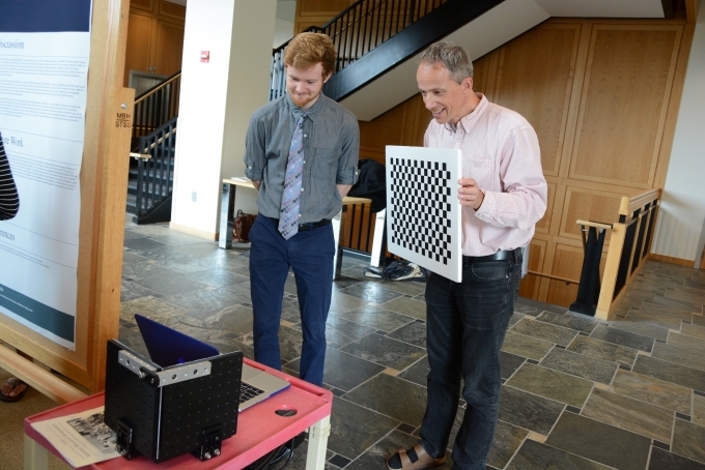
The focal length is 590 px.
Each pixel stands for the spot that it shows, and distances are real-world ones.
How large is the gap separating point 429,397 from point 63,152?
147 centimetres

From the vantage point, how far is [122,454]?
3.58 feet

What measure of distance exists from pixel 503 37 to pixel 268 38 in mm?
3647

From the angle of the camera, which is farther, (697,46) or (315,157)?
(697,46)

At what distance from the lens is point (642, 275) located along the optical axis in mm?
6852

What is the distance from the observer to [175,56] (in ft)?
36.4

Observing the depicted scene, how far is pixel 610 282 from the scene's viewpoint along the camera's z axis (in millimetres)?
4742

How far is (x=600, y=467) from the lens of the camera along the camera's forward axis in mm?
2443

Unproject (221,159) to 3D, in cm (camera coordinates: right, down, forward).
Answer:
(-138, -79, 618)

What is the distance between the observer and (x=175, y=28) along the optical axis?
36.0 ft

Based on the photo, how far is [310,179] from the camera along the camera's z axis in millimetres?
2322

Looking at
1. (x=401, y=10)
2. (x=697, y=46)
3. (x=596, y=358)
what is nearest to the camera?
(x=596, y=358)

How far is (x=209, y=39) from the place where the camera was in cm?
614

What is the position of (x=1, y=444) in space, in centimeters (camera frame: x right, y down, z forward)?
(-130, 78, 217)

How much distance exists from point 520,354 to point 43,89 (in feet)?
10.0

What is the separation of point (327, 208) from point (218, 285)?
8.25ft

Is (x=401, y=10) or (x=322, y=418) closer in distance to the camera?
(x=322, y=418)

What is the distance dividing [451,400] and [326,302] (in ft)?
2.12

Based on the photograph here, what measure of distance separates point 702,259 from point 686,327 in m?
3.78

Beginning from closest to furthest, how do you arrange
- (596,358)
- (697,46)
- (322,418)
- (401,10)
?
(322,418) → (596,358) → (697,46) → (401,10)

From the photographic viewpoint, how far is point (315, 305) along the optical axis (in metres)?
2.41

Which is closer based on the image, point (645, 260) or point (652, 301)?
point (652, 301)

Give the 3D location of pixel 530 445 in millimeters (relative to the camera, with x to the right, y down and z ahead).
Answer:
(779, 925, 2570)
